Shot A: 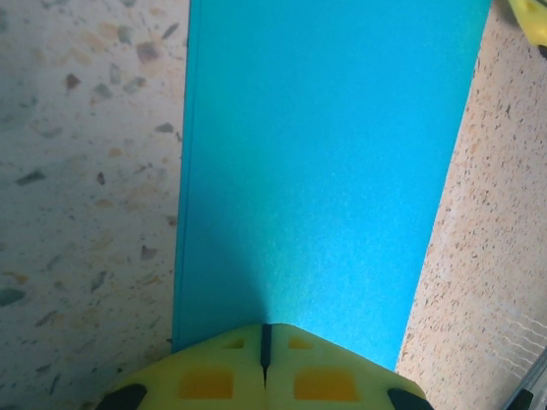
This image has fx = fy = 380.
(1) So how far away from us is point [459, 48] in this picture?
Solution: Close to 4.5 inches.
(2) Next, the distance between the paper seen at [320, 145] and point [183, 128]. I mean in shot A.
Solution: Straight line: 1.3 inches.
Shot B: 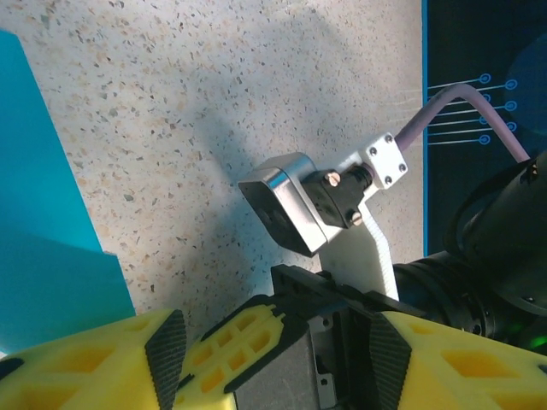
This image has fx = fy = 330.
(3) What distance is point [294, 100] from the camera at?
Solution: Depth: 9.7 inches.
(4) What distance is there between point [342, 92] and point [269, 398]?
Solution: Around 10.6 inches.
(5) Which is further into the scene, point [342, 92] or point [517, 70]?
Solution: Point [517, 70] is further away.
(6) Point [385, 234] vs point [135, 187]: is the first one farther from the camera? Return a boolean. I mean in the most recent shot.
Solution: true
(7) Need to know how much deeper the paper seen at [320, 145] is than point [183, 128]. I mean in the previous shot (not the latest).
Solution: Something like 0.9 inches.
